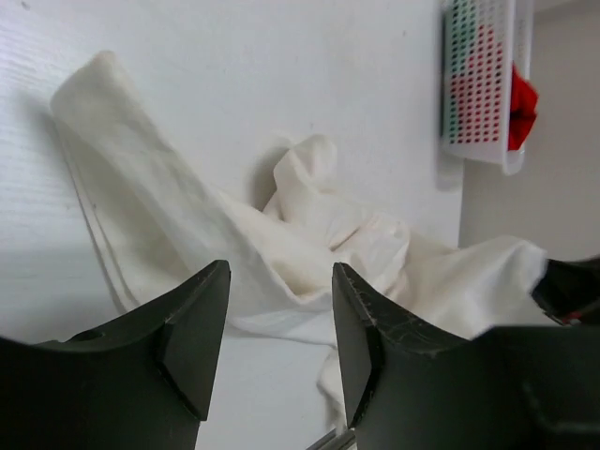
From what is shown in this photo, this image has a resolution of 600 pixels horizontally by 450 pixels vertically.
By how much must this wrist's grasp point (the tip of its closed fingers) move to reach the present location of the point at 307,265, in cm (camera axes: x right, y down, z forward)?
(1.6, 0.9, 10.8)

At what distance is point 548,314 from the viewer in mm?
441

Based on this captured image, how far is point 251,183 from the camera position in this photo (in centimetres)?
26.6

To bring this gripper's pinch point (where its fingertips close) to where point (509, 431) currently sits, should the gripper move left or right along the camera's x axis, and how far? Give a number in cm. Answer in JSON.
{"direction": "right", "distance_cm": 2.5}

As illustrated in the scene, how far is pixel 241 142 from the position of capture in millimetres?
255

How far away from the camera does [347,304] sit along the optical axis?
0.106 metres

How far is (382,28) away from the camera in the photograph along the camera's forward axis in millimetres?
423

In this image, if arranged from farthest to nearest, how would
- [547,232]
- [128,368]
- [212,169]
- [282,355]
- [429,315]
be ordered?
[547,232]
[429,315]
[282,355]
[212,169]
[128,368]

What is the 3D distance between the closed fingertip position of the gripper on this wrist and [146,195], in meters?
0.078

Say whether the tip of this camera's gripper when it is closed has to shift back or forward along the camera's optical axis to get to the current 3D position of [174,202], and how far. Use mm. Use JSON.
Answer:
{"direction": "forward", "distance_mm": 31}

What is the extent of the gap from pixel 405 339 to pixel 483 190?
2.797 ft

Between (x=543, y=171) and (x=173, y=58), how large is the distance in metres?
0.800

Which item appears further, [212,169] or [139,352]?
[212,169]

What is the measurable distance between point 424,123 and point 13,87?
1.736ft

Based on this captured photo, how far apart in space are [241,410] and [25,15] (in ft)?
0.874

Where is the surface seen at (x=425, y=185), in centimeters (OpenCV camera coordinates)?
(20.9, -6.9, 58.1)

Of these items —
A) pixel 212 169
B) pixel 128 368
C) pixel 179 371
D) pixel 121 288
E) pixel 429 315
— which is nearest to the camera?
pixel 128 368

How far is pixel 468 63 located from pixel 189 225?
57.2 centimetres

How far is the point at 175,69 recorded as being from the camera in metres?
0.210

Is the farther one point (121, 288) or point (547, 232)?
point (547, 232)

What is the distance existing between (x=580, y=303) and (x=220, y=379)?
0.427m

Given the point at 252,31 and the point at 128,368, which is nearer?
the point at 128,368

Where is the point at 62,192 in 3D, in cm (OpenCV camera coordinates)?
(-10.6, -1.6, 16.7)

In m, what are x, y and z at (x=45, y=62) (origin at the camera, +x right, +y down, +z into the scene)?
(-0.108, -0.072, 0.159)

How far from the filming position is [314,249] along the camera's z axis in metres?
0.267

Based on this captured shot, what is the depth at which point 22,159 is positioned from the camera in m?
0.154

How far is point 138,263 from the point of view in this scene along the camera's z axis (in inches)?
7.84
